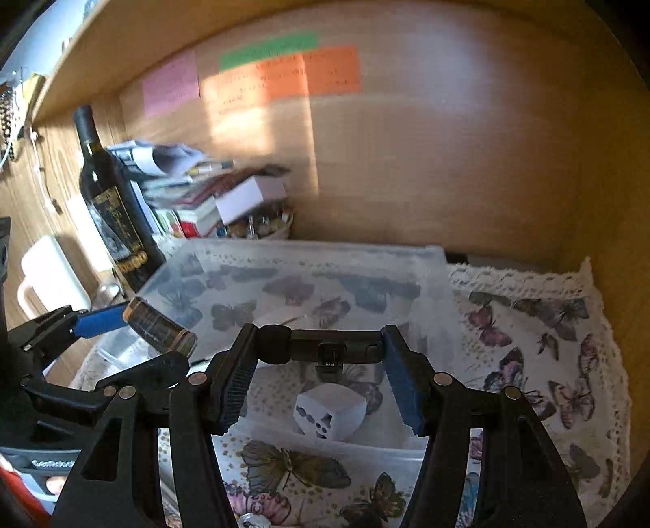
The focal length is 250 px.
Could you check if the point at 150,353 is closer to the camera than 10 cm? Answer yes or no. No
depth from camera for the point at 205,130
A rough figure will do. Around 32 cm
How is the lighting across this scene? It is uneven, with bright light at the left and on part of the wooden wall, and darker areas at the edges.
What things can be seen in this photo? There is a dark bottle, a white mug, a clear plastic bin, a white die-like cube, a small brown cylinder, a pile of papers and small items, coloured sticky notes, a butterfly-patterned cloth and the black gripper.
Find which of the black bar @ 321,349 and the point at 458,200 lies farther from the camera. The point at 458,200
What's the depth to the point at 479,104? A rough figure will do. Around 19 cm
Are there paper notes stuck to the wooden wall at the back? Yes, there are.
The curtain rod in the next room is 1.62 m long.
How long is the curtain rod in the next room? 1.62 m
